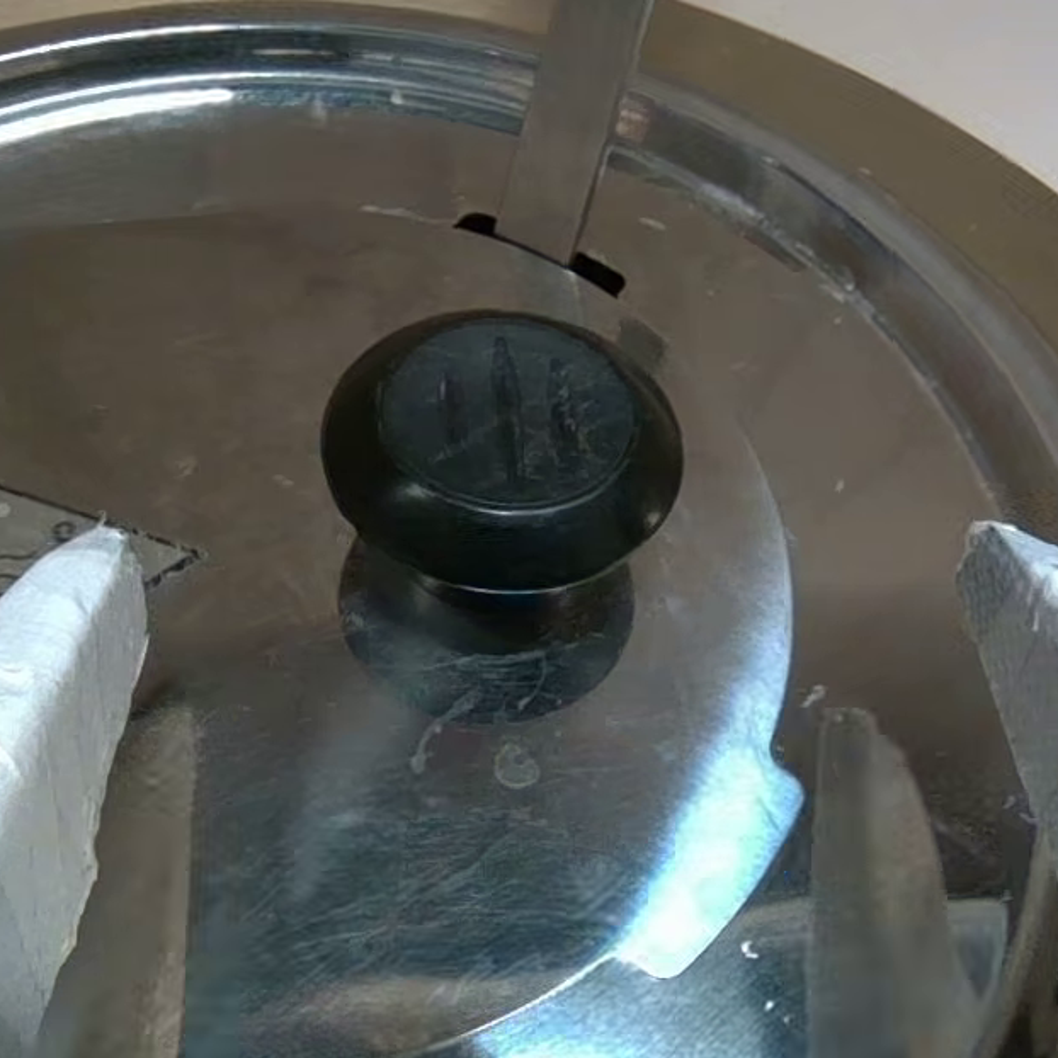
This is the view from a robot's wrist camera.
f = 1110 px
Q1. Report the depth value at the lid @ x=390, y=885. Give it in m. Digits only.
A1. 0.127

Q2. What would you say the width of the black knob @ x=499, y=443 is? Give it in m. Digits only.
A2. 0.043

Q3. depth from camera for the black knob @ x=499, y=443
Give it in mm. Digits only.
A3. 128

